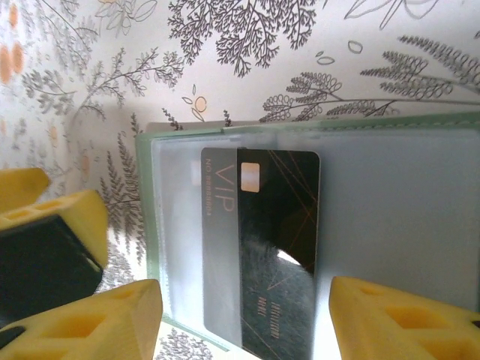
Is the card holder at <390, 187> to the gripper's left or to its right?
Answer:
right
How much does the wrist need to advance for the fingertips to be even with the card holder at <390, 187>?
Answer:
roughly 1 cm
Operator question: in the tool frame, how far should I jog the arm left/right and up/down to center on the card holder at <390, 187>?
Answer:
right by 4 cm, up by 3 cm
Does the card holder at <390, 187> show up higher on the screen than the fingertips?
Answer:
yes
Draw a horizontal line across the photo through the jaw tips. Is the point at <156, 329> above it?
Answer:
no
